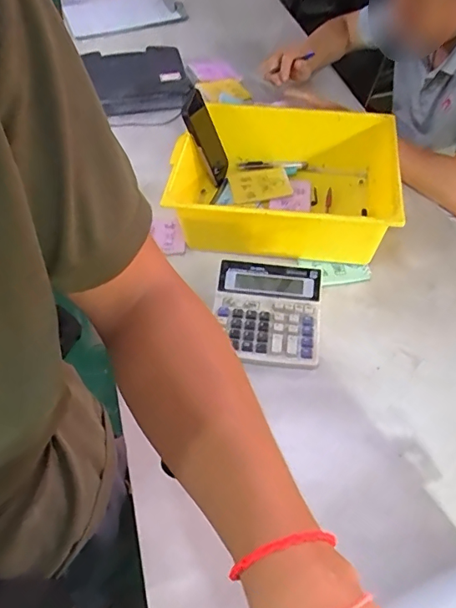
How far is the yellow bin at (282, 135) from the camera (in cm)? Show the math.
Opposite edges: (163, 191), (404, 208)
True span ≈ 41.4 cm
Span in the image = √((404 - 163)² + (208 - 191)²) = 242 px
Focal length ≈ 490 px
Distance = focal length · true span / span in the image = 490 · 41.4 / 242 = 83.8 cm
